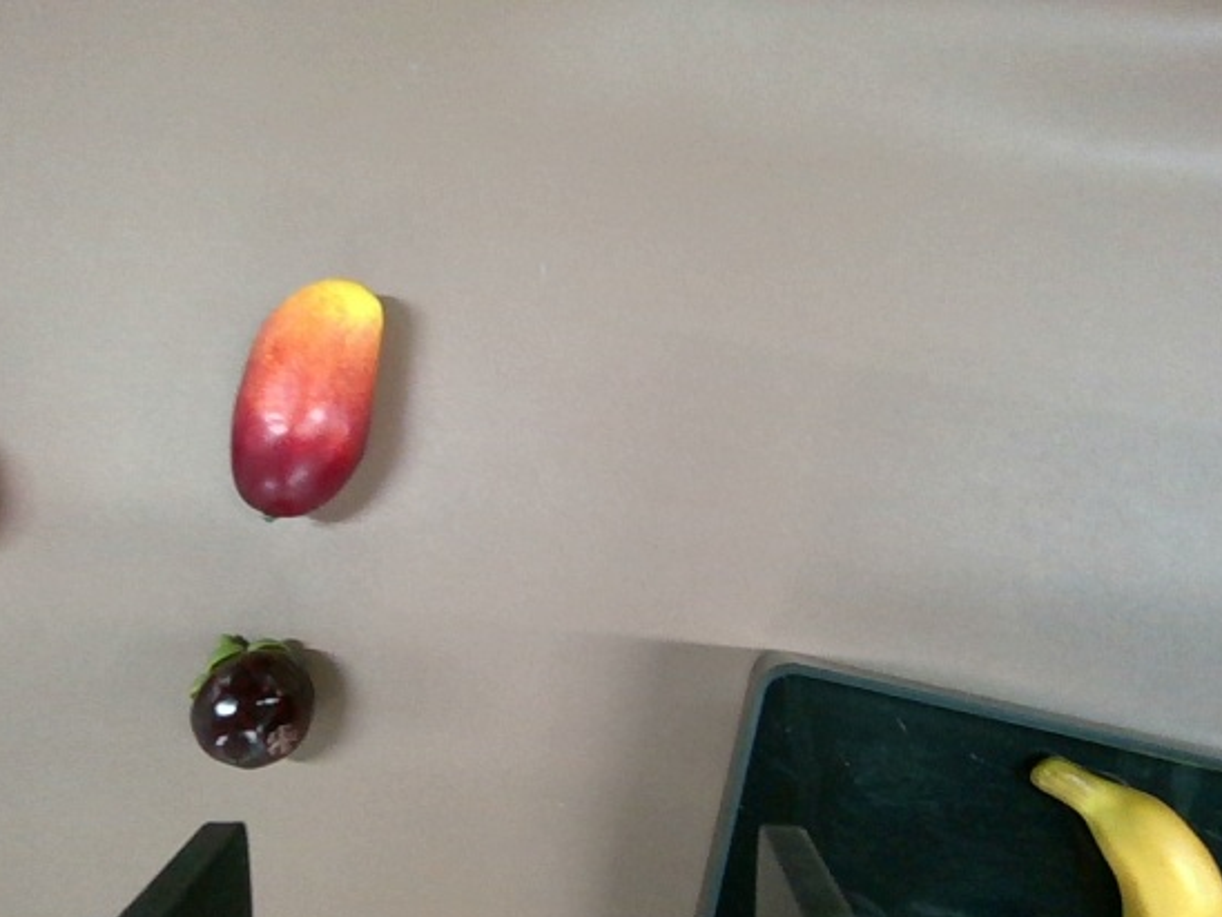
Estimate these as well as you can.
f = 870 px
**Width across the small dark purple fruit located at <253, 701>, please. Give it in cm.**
I'd say 5.8 cm.

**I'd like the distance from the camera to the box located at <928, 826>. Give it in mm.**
Depth: 422 mm.

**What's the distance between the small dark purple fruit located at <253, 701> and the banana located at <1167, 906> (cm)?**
Close to 42.5 cm.

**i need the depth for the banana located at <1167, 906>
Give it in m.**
The camera is 0.374 m from the banana located at <1167, 906>.

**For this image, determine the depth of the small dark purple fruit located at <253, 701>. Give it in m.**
Estimated at 0.420 m.

